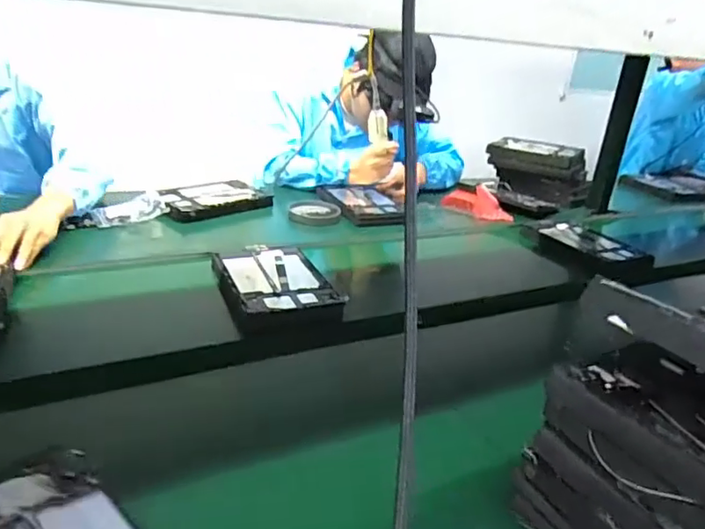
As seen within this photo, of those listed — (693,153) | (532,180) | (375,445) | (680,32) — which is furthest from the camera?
(693,153)

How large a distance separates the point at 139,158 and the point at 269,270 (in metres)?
0.586

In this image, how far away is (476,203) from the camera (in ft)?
4.428

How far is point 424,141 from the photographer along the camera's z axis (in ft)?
5.257

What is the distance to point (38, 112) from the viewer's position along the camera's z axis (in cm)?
115.2

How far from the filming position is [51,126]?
1147 mm

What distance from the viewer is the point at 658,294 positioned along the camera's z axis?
1509mm

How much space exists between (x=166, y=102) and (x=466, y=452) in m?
1.062

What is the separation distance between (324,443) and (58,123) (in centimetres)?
91.4

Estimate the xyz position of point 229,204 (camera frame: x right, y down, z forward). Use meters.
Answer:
(-0.263, -0.129, 1.203)

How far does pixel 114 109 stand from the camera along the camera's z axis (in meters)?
1.257

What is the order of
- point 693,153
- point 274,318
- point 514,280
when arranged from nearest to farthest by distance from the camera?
1. point 274,318
2. point 514,280
3. point 693,153

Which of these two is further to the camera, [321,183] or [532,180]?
[532,180]

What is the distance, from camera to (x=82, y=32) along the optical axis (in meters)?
1.177

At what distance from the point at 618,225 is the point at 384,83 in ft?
4.075

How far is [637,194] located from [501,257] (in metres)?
0.778

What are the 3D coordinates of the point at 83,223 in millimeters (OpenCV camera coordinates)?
(-501, -76, 1041)

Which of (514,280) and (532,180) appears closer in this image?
(514,280)

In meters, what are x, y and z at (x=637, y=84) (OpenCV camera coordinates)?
(0.657, -0.414, 1.291)

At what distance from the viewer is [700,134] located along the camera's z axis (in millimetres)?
2009

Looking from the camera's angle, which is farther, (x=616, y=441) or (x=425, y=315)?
(x=425, y=315)

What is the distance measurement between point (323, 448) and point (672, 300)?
1.199 meters

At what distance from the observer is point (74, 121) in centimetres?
119.8
